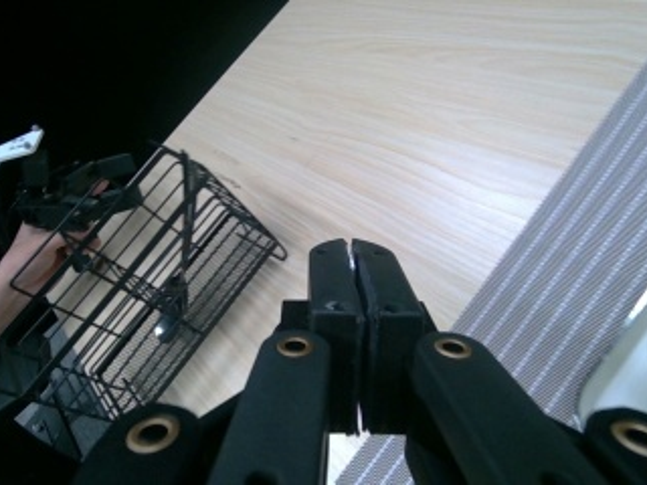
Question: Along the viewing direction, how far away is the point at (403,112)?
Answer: 44.7 cm

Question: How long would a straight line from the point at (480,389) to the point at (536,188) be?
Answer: 32.0 cm

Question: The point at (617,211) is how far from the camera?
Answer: 30.9 cm

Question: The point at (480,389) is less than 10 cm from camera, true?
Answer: yes

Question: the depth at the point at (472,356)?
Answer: 6.9 cm

